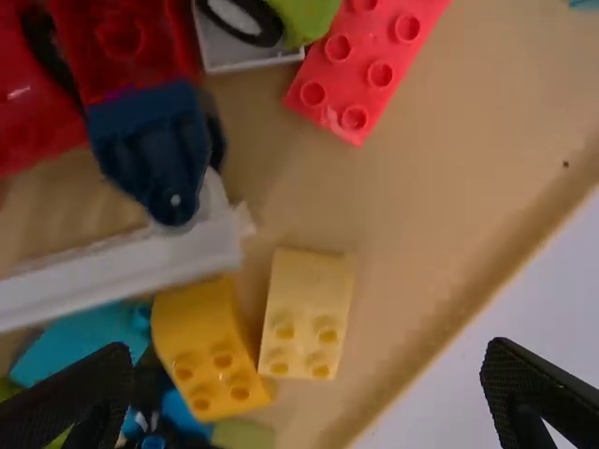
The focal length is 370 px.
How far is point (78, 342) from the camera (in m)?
0.132
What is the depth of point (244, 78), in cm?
13.1
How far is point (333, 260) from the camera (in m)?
0.149
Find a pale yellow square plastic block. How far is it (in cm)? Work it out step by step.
Pixel: (311, 290)
Edge pixels: (298, 377), (315, 253)
Apparent size = √((315 − 298)² + (377 − 253)²) = 125 px
Real size ≈ 5.0 cm
Distance from the camera = focal length × real size / apparent size = 370 × 5.0 / 125 = 14.8 cm
